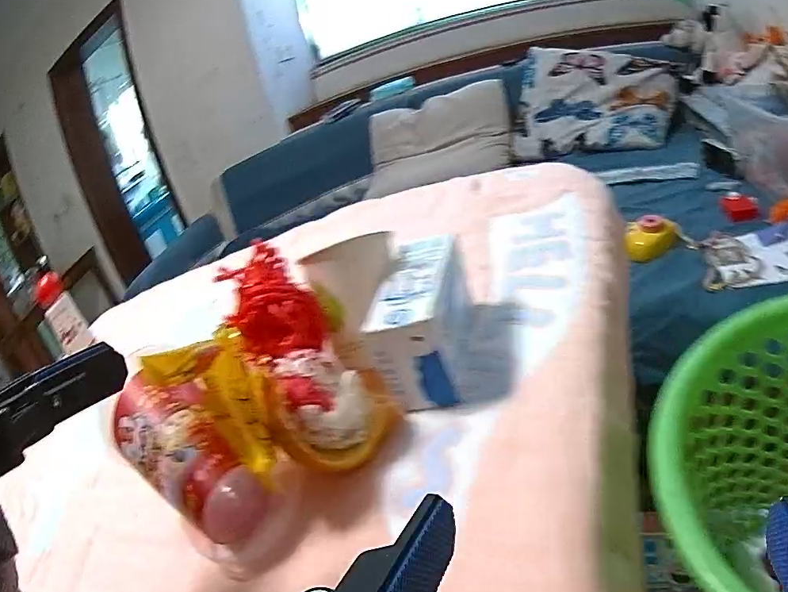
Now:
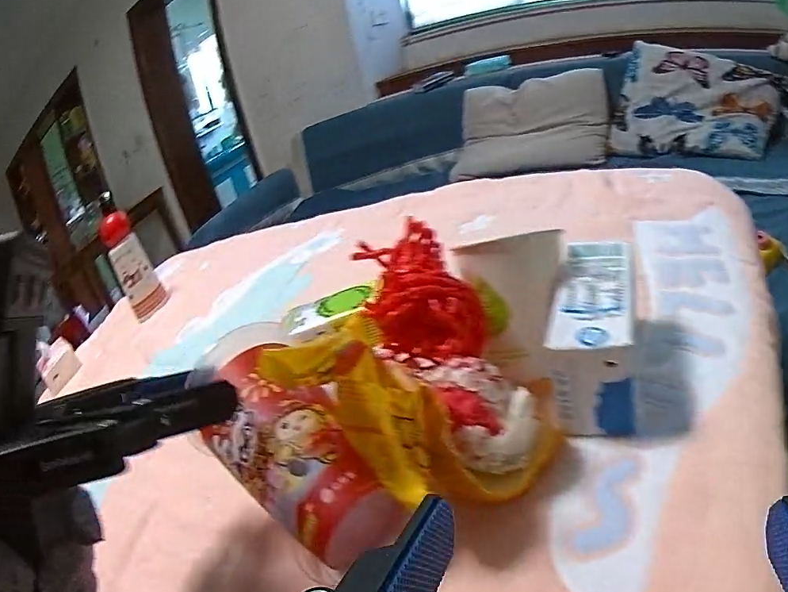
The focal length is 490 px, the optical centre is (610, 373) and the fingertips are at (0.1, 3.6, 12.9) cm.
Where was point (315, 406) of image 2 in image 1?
[193, 406]
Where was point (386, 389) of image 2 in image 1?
[230, 378]
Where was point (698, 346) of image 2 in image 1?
[528, 319]
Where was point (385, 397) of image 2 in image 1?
[229, 385]
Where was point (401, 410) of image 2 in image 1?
[239, 393]
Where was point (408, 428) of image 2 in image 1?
[247, 407]
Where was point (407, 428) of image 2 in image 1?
[246, 407]
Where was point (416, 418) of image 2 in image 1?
[253, 399]
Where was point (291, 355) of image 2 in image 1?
[160, 360]
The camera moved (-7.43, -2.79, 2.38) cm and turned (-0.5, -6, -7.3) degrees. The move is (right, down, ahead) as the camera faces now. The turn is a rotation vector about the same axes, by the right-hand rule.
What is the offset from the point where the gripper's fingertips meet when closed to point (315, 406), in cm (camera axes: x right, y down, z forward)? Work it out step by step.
Match in image 1: (193, 406)
Lens distortion: too large to triangulate
Depth by eye: about 20.2 cm
Right of the camera: about -14.0 cm
Down from the camera: about 1.6 cm
Offset = (right, down, depth) - fingertips = (-14.0, 1.6, 20.2) - (0.1, 3.6, 12.9) = (-14.1, -2.0, 7.3) cm
If I closed now, would that point be between the fingertips? no
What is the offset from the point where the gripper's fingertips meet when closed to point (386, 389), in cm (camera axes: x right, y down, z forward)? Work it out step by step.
Match in image 1: (230, 378)
Lens distortion: too large to triangulate
Depth by eye: about 17.9 cm
Right of the camera: about -8.8 cm
Down from the camera: about 0.6 cm
Offset = (right, down, depth) - fingertips = (-8.8, 0.6, 17.9) - (0.1, 3.6, 12.9) = (-8.9, -3.0, 5.0) cm
If I closed now, would that point be between the fingertips? no
